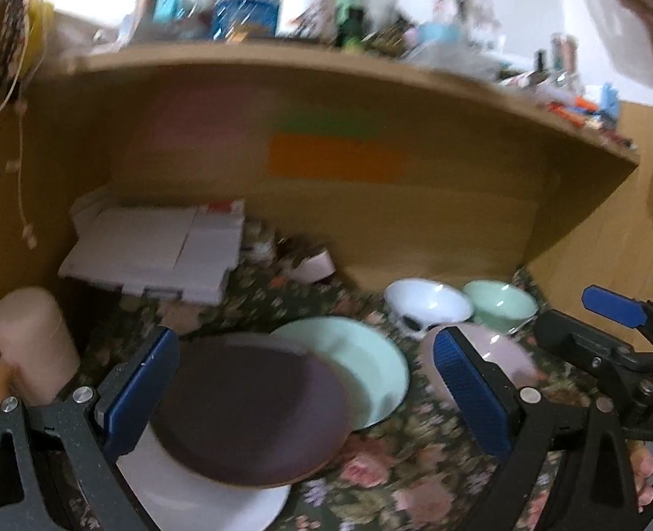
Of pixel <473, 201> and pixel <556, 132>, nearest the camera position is pixel <556, 132>.
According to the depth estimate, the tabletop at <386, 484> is 231 mm from the camera.
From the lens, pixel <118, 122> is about 346 mm away.
